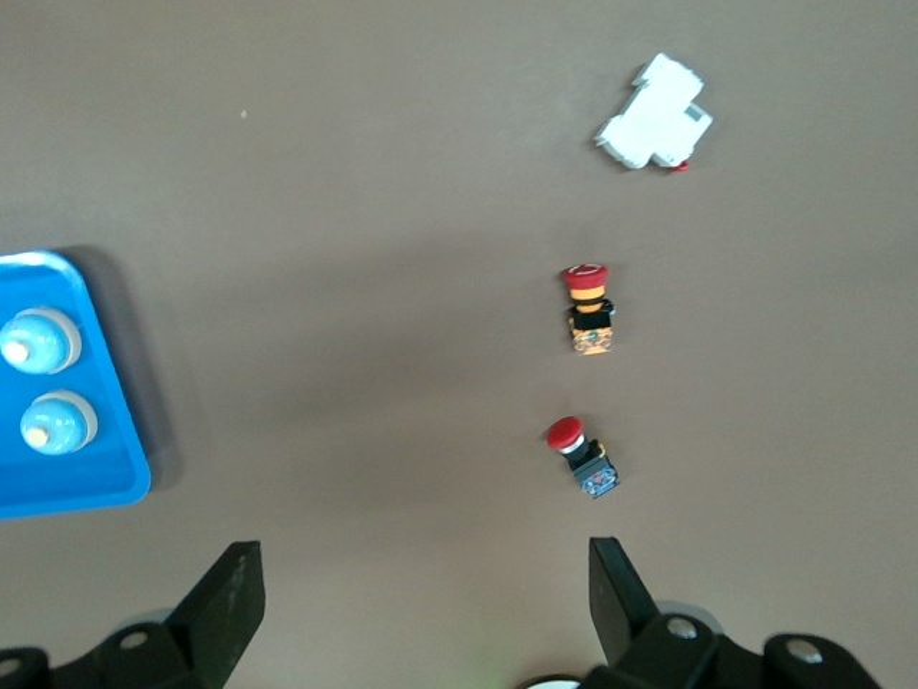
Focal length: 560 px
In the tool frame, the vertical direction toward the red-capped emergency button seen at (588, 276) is up.
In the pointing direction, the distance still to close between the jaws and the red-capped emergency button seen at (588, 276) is 0.33 m.
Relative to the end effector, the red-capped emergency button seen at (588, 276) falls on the right.
